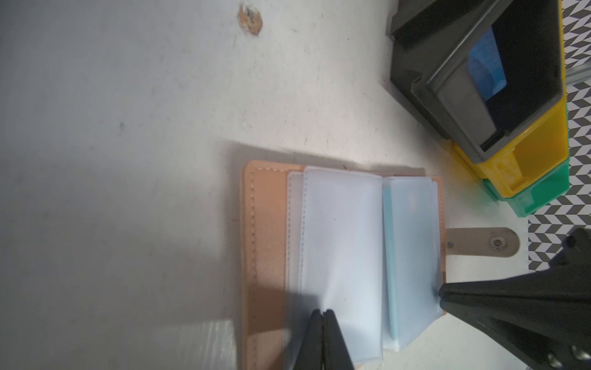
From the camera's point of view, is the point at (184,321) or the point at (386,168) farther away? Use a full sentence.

Of the point at (386,168) and the point at (184,321), the camera is farther from the point at (386,168).

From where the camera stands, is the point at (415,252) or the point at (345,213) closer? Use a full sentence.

Checking the point at (415,252) against the point at (345,213), the one with less depth is the point at (345,213).

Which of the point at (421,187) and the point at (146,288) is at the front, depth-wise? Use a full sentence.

Weighing the point at (421,187) against the point at (146,288) for camera distance, the nearer is the point at (146,288).

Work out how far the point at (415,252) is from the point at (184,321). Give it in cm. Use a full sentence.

The real-world distance between the point at (415,252) and the point at (184,321) is approximately 13.1 centimetres.

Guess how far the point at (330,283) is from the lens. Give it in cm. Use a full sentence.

In this image, the depth of the point at (330,283) is roughly 9.8 centimetres.

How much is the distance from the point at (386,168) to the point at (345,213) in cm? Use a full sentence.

The direct distance between the point at (386,168) and the point at (345,213) works out to 6.0 centimetres.

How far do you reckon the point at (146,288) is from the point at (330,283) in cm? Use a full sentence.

Measured point to point, the point at (146,288) and the point at (330,283) are 7.0 centimetres apart.

